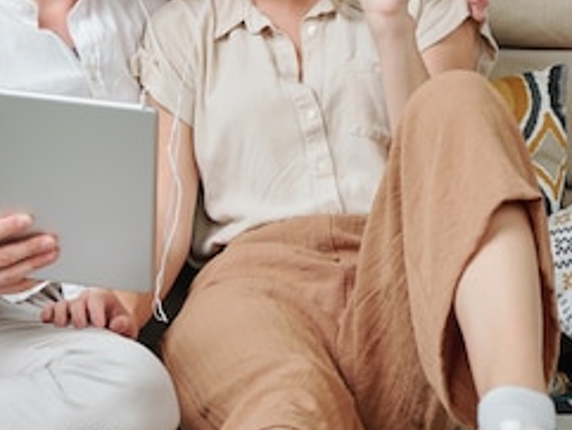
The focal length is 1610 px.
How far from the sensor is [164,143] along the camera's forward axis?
5.82 feet

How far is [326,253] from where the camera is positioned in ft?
5.73

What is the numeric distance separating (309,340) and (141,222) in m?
0.23

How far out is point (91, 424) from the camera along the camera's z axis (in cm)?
154

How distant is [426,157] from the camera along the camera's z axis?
59.1 inches

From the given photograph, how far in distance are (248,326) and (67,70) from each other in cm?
36

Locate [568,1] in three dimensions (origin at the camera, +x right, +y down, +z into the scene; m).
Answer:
(0.39, -0.29, 2.24)

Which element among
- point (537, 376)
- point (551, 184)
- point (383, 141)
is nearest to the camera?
point (537, 376)

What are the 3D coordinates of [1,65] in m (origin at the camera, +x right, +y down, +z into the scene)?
(-0.31, -0.16, 1.72)

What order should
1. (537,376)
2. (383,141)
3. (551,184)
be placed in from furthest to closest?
(551,184) → (383,141) → (537,376)

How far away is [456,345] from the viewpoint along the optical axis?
1.50 m

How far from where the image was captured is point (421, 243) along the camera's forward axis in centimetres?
150

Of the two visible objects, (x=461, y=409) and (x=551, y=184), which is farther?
(x=551, y=184)

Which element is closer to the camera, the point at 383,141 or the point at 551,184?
the point at 383,141

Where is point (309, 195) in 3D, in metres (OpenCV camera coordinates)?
(0.03, -0.02, 1.77)

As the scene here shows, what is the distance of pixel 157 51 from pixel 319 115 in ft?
0.64

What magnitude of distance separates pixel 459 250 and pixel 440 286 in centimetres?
4

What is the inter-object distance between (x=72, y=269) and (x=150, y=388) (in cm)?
14

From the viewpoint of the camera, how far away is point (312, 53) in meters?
1.80

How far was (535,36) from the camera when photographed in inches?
89.0

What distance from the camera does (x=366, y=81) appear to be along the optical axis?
1.78 meters

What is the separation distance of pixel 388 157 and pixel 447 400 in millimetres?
293
